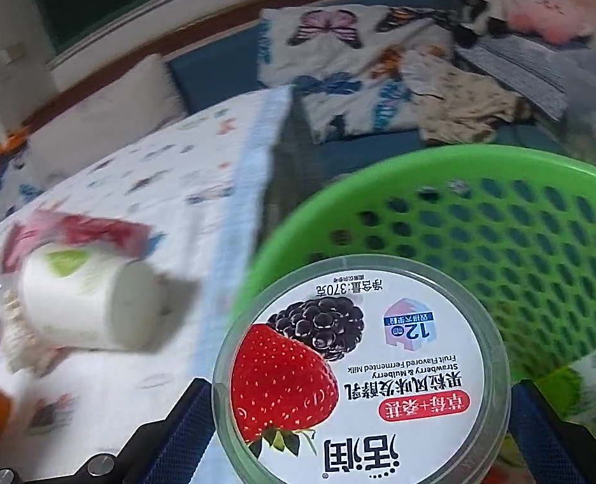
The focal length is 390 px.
[INFO] pixel (422,82) depth estimate: 37.3 in
[INFO] pixel (90,317) depth (from camera): 7.6 in
[INFO] pixel (199,79) z distance from camera: 47.5 in
[INFO] pixel (82,185) vs pixel (101,13) farther: Pixel (101,13)
[INFO] pixel (210,337) camera depth: 8.2 in
